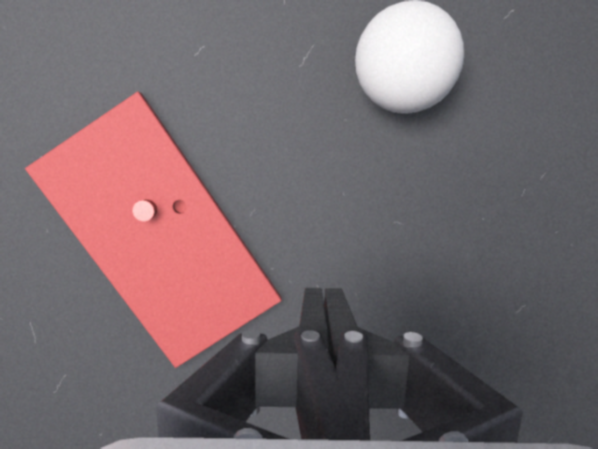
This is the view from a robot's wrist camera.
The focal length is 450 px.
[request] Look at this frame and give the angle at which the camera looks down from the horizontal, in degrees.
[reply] 80
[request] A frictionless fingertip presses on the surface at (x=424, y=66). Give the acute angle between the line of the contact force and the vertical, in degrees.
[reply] 20
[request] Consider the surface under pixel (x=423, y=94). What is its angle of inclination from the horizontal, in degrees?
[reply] 50
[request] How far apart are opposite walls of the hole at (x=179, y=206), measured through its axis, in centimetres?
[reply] 1
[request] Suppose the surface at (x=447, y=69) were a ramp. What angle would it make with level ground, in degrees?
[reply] 36
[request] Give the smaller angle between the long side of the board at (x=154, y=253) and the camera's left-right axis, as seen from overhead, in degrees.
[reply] 57
